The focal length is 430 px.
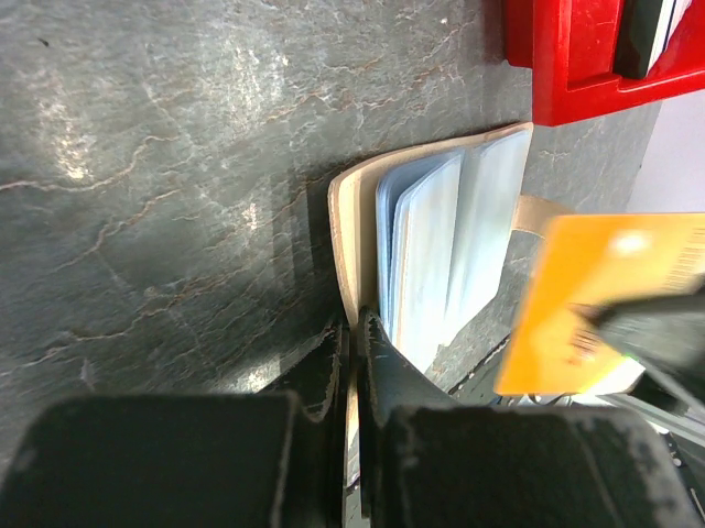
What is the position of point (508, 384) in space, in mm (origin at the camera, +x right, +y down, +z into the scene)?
(59, 47, 169)

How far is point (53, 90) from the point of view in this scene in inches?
2.72

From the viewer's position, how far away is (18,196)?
0.070 meters

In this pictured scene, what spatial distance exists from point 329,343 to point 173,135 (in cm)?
6.0

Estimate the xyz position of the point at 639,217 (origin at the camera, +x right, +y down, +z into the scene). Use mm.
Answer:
(81, -14, 123)

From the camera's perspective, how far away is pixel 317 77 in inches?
4.31

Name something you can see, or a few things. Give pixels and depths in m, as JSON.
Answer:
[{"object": "orange card", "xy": [595, 297], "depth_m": 0.142}]

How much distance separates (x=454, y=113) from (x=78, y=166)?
0.432ft

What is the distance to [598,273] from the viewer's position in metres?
0.135

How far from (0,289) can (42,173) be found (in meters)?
0.021

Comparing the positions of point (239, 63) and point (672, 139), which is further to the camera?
point (672, 139)

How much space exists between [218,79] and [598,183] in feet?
1.368

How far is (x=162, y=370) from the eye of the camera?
10.3 cm

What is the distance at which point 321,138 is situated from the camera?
11.7 centimetres

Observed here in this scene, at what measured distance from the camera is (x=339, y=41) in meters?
0.111

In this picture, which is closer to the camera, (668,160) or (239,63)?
(239,63)

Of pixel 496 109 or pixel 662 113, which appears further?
pixel 662 113

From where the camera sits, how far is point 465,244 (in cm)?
18.4
